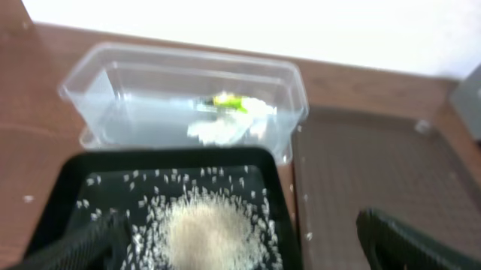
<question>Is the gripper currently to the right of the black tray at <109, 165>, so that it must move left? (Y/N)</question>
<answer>Y</answer>
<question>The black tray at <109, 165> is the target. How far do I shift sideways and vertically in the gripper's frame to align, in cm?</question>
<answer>18.2 cm left, then 11.1 cm down</answer>
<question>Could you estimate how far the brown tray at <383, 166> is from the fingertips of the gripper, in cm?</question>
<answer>39.2 cm</answer>
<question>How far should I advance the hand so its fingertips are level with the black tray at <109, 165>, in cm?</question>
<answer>20.9 cm</answer>
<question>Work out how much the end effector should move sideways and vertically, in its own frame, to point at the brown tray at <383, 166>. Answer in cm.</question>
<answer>23.7 cm right, then 15.2 cm down</answer>
